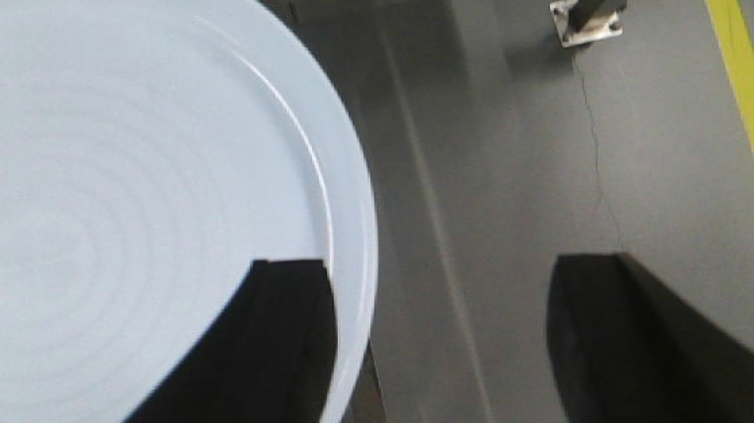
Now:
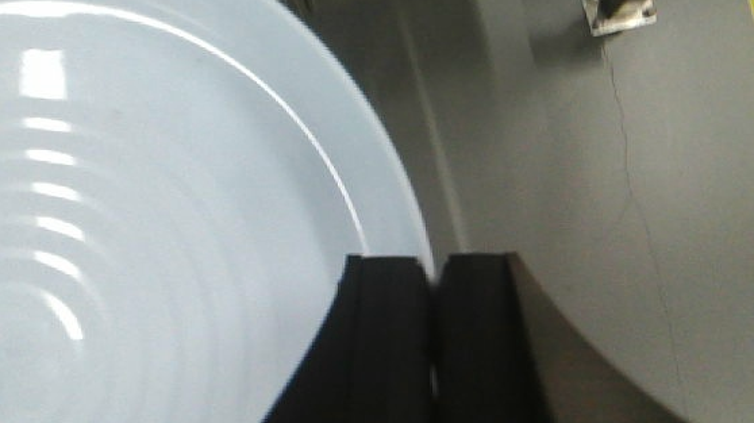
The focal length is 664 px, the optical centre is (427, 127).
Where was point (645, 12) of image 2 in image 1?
[611, 26]
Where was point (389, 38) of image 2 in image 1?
[373, 50]
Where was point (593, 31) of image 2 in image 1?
[564, 43]
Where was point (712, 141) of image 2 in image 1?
[677, 145]
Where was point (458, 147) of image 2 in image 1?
[439, 153]
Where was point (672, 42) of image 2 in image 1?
[638, 53]
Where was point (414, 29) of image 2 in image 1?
[396, 41]
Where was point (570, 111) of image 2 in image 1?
[544, 118]
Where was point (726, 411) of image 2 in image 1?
hidden
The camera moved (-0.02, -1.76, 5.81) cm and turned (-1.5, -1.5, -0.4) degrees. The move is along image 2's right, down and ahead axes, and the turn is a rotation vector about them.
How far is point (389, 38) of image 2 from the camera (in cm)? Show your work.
In image 1: (373, 50)
Lens distortion: small
Without the rotation = (373, 50) rotated by (1.5, 1.5, 0.4) degrees = (391, 32)
Shift in y = 32 - 38 = -6 px, too small to triangulate
Estimated depth ≈ 104.9 cm
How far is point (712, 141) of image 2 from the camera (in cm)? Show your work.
In image 1: (677, 145)
Lens distortion: small
Without the rotation = (677, 145) rotated by (1.5, 1.5, 0.4) degrees = (697, 130)
Shift in x = 697 - 712 = -15 px
Pixels from centre = 697 - 427 = 270 px
Depth = (focal length * move right - pixels from centre * move ahead) / shift = (664 * (-0.02) - 270 * 5.81) / (-15) = (-13.28 - 1568.7) / (-15) = -1581.98 / (-15) = 105.5 cm
